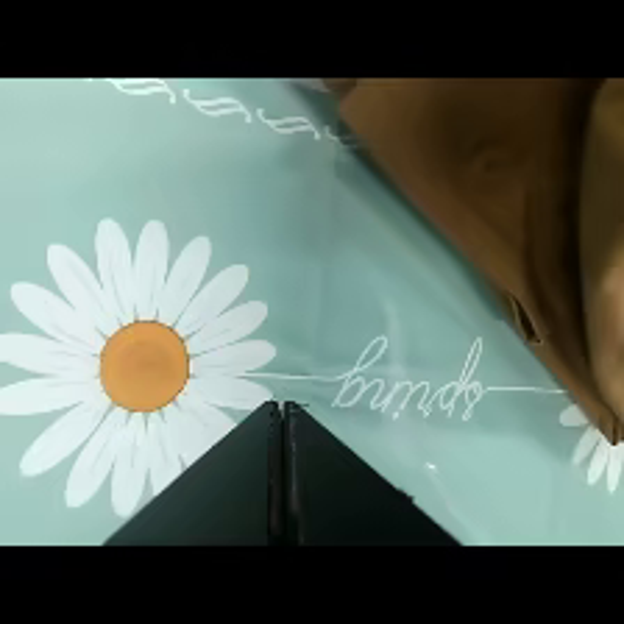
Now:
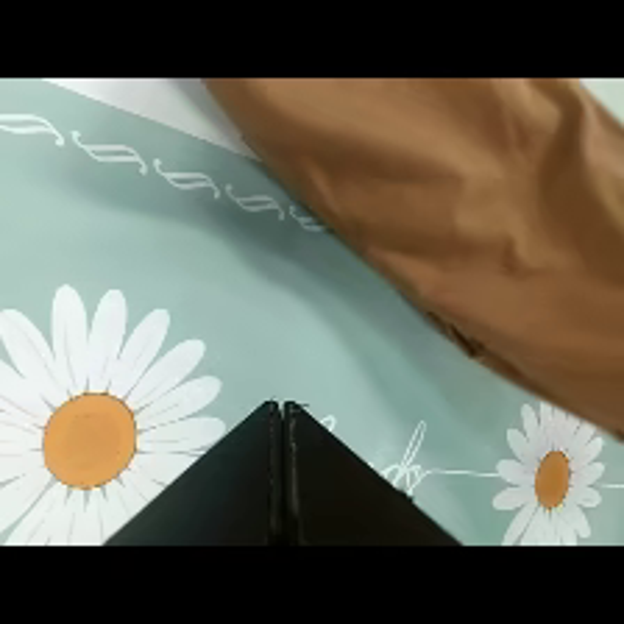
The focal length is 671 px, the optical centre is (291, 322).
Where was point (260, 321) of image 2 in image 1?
[303, 244]
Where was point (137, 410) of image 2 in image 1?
[187, 336]
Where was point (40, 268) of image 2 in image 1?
[81, 204]
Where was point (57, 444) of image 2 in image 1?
[112, 371]
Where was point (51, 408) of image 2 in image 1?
[104, 336]
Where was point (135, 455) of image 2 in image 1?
[188, 380]
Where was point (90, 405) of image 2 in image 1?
[141, 333]
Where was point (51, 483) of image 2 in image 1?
[111, 408]
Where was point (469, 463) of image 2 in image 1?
[533, 379]
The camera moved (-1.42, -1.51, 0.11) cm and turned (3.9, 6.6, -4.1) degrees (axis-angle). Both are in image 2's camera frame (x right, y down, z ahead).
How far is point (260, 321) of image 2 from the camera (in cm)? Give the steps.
In image 1: (303, 244)
Lens distortion: small
Without the rotation = (303, 244) rotated by (-3.9, -6.6, 4.1) degrees = (230, 288)
Disparity in y = 288 - 321 = -33 px
Pixels from centre = 288 - 322 = -34 px
Depth = (focal length * move down - pixels from centre * move ahead) / disparity = (671 * (-1.51) - (-34) * 0.11) / (-33) = (-1013.21 - (-3.74)) / (-33) = -1009.47 / (-33) = 30.6 cm
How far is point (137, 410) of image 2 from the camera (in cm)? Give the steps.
In image 1: (187, 336)
Lens distortion: small
Without the rotation = (187, 336) rotated by (-3.9, -6.6, 4.1) degrees = (103, 372)
Disparity in y = 372 - 410 = -38 px
Pixels from centre = 372 - 322 = 50 px
Depth = (focal length * move down - pixels from centre * move ahead) / disparity = (671 * (-1.51) - 50 * 0.11) / (-38) = (-1013.21 - 5.5) / (-38) = -1018.71 / (-38) = 26.8 cm
